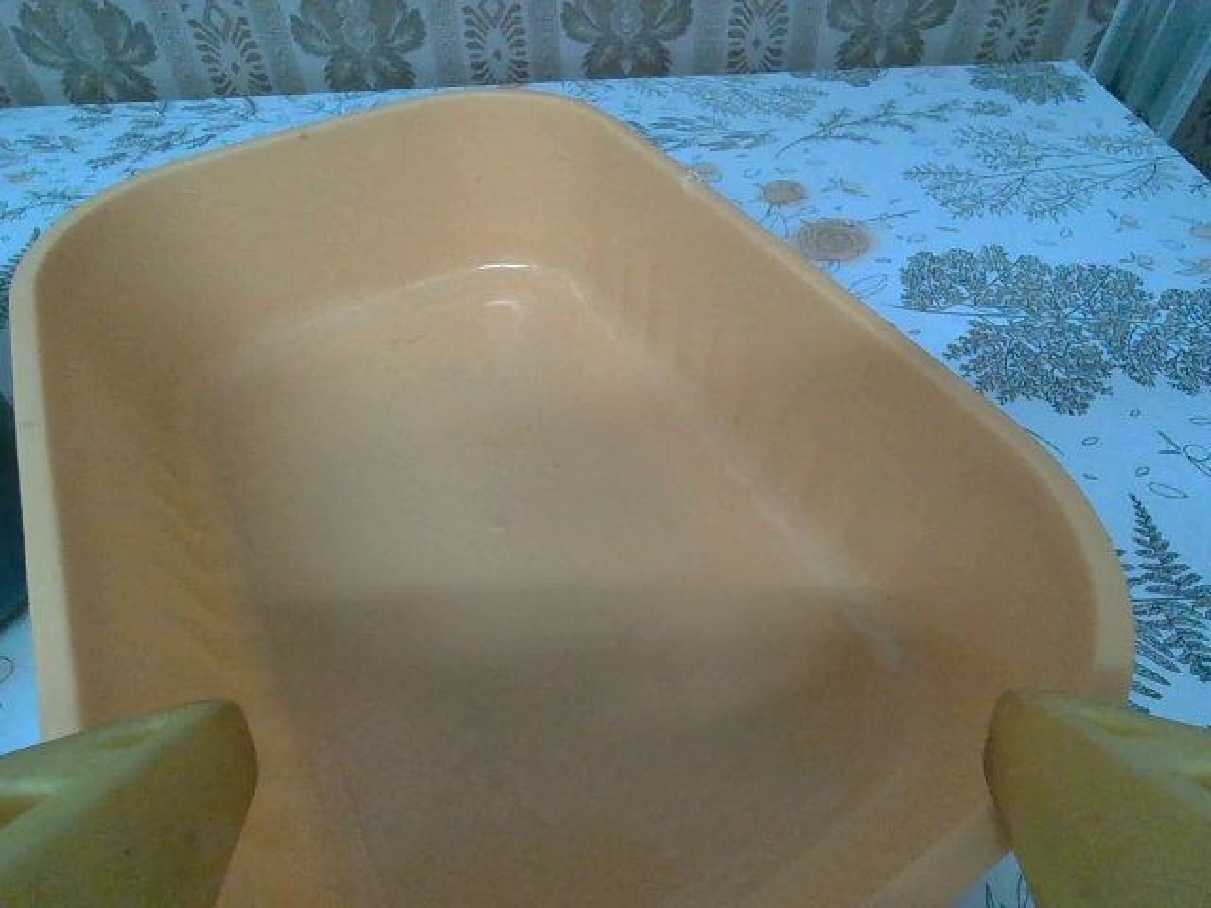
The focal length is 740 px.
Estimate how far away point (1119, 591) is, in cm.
11.4
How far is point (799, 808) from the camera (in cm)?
15.2
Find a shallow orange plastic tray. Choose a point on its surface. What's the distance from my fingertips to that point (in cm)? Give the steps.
Where the fingertips would meet: pixel (620, 734), depth ≈ 9.3 cm
Shallow orange plastic tray: pixel (568, 568), depth ≈ 19.2 cm
Ahead = object depth - fingertip depth = 19.2 - 9.3 = 9.9 cm
Right of the fingertips ≈ -1.2 cm
Down from the fingertips ≈ -0.6 cm
Straight-line distance = sqrt(ahead^2 + right^2 + down^2) = sqrt(9.9^2 + (-1.2)^2 + (-0.6)^2) = 10.0 cm
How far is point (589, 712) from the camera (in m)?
0.167
